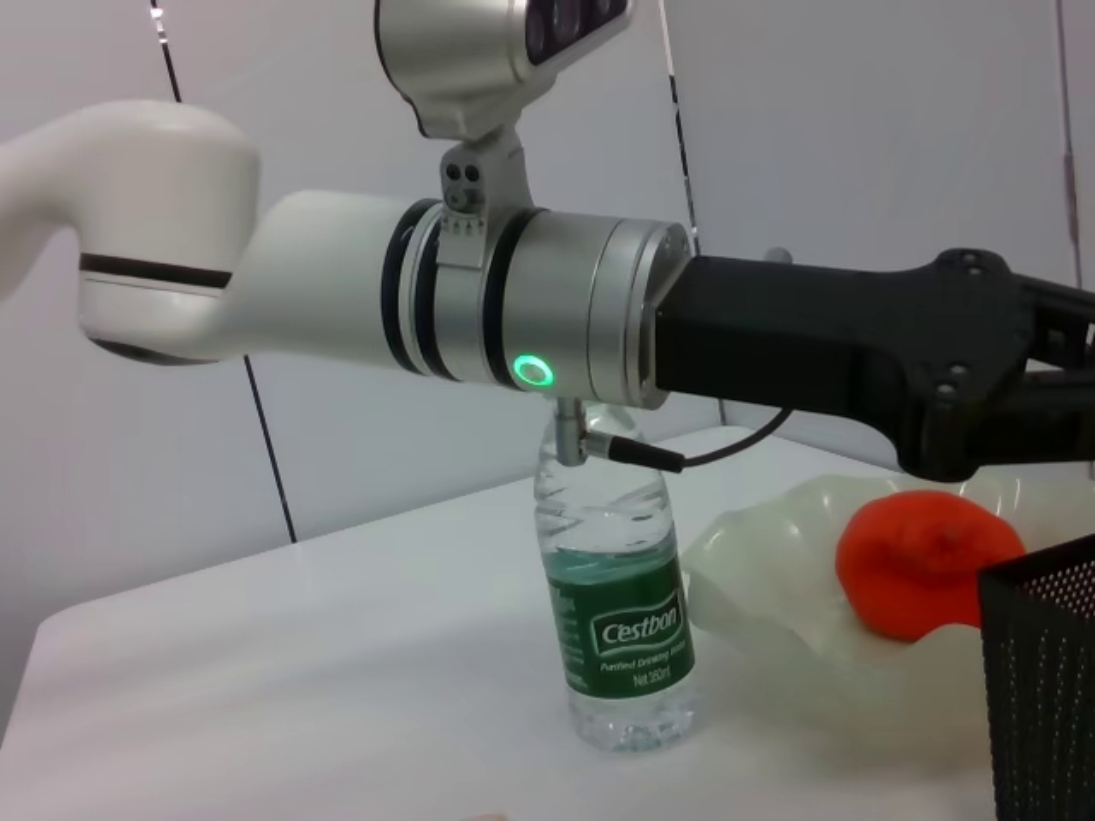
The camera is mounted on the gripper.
Input: Planning a pinch grasp on the bottle: how wide is it? I need it in cm.
Output: Around 5.7cm.
Input: Measure the bottle for me, longest side. I need it in cm.
Output: Around 13.1cm.
Input: From this vantage point, how far off is the fruit plate? I need it in cm.
Output: Around 54.3cm.
